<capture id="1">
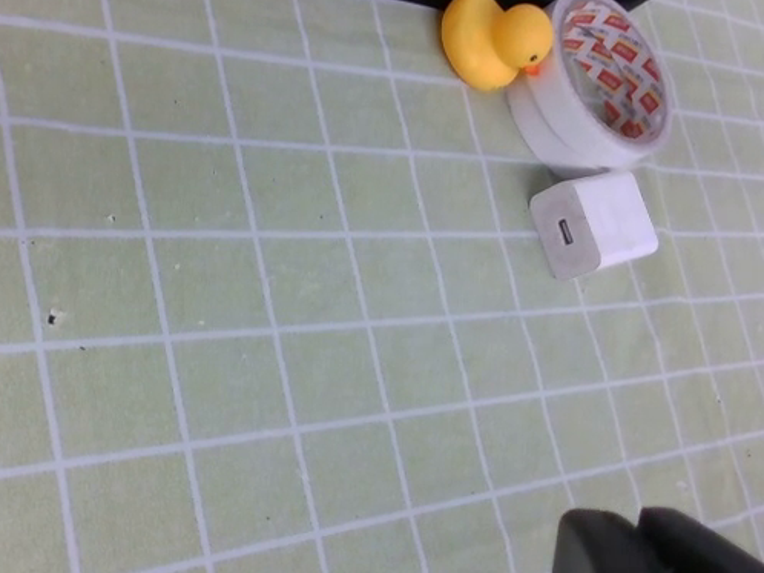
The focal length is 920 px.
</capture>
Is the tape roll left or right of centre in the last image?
right
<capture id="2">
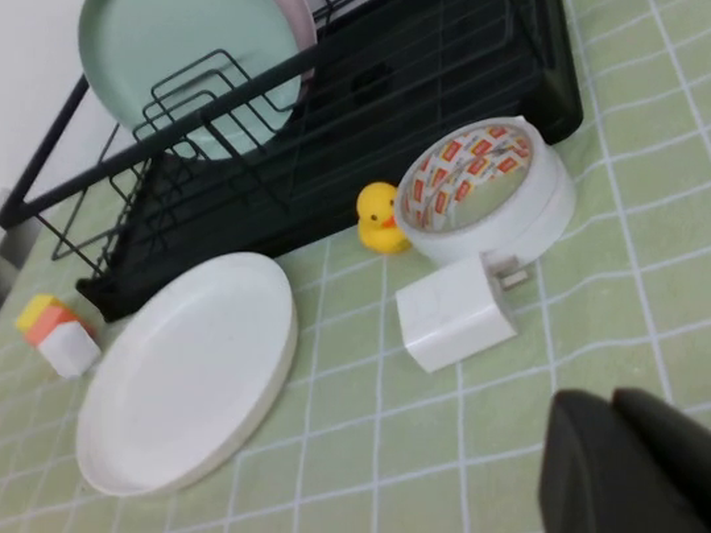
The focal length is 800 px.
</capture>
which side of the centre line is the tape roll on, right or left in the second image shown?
right
